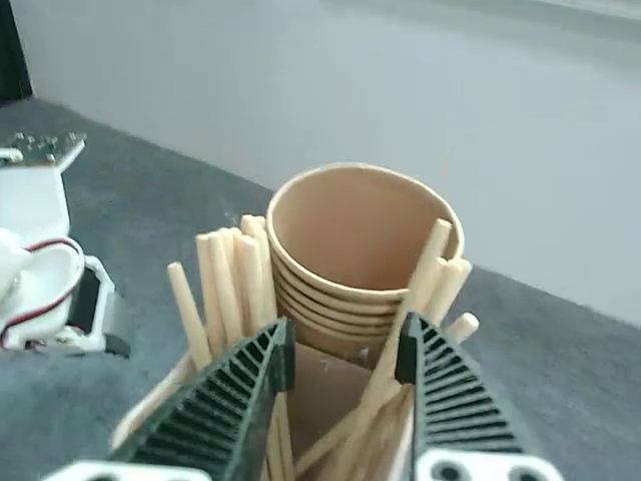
- Pixel (389,45) to pixel (608,253), how far?
(A) 48 mm
(B) 158 mm
(C) 287 mm
(D) 87 mm
- C
- Could you estimate how far pixel (608,253) is from the camera?
(A) 434 mm
(B) 293 mm
- A
- Can you measure pixel (449,78) to pixel (517,216)?
(A) 390 mm
(B) 154 mm
(C) 245 mm
- B
- Distance of pixel (449,78) from the lens?
(A) 189 mm
(B) 413 mm
(C) 904 mm
(D) 86 mm
- B
- Report the depth value at pixel (389,45).
(A) 289 mm
(B) 422 mm
(C) 616 mm
- B
- Taking depth into account, what's the distance between pixel (440,143) and pixel (384,86)?
(A) 164 mm
(B) 79 mm
- B
